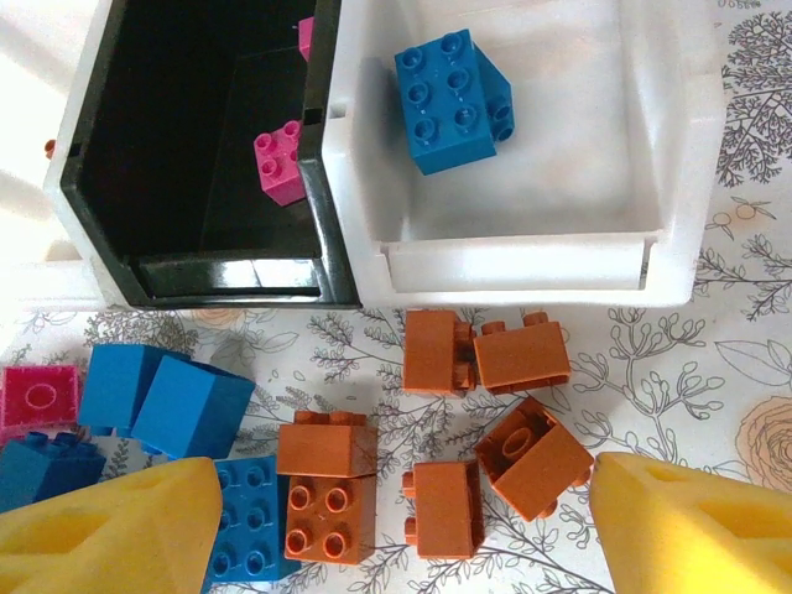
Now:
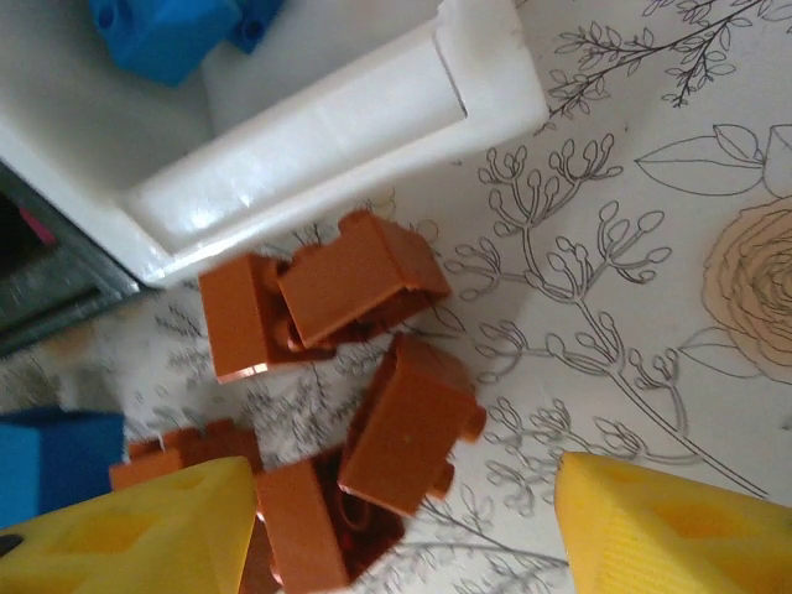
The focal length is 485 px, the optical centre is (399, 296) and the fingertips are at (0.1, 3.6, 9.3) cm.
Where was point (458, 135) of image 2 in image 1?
[629, 298]
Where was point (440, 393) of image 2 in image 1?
[576, 450]
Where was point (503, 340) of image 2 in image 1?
[596, 425]
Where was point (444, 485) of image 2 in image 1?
[550, 510]
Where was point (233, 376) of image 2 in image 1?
[416, 391]
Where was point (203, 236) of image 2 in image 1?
[425, 290]
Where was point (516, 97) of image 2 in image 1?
[678, 292]
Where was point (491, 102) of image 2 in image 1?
[662, 289]
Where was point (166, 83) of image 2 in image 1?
[424, 173]
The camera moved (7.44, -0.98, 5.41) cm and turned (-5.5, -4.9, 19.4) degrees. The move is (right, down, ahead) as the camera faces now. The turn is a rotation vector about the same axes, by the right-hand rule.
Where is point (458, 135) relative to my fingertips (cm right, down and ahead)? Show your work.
Same point in image 1: (629, 298)
Lens distortion: small
With the camera's turn undone = (629, 298) rotated by (5.5, 4.9, -19.4) degrees = (663, 163)
Parallax in x = 663 - 458 = 205 px
Pixels from centre = 663 - 399 = 264 px
Depth = (focal length × move right - pixels from centre × move ahead) / parallax = (485 × 7.44 - 264 × 5.41) / 205 = (3608.4 - 1428.24) / 205 = 2180.16 / 205 = 10.6 cm
Right of the camera = (x - centre x) × depth / focal length = (458 - 399) × 10.6 / 485 = 1.3 cm
Down from the camera = (y - centre y) × depth / focal length = (135 - 296) × 10.6 / 485 = -3.5 cm
Offset = (right, down, depth) - fingertips = (1.3, -3.5, 10.6) - (0.1, 3.6, 9.3) = (1.2, -7.1, 1.3) cm
Would the fingertips close on that exact spot? no
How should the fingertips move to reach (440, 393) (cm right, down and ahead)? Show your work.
Same point in image 1: (576, 450)
Lens distortion: small
With the camera's turn undone = (576, 450) rotated by (5.5, 4.9, -19.4) degrees = (655, 331)
Parallax in x = 655 - 440 = 215 px
Pixels from centre = 655 - 399 = 256 px
Depth = (focal length × move right - pixels from centre × move ahead) / parallax = (485 × 7.44 - 256 × 5.41) / 215 = (3608.4 - 1384.96) / 215 = 2223.44 / 215 = 10.3 cm
Right of the camera = (x - centre x) × depth / focal length = (440 - 399) × 10.3 / 485 = 0.9 cm
Down from the camera = (y - centre y) × depth / focal length = (393 - 296) × 10.3 / 485 = 2.1 cm
Offset = (right, down, depth) - fingertips = (0.9, 2.1, 10.3) - (0.1, 3.6, 9.3) = (0.8, -1.5, 1.0) cm
Would the fingertips close on that exact spot? no
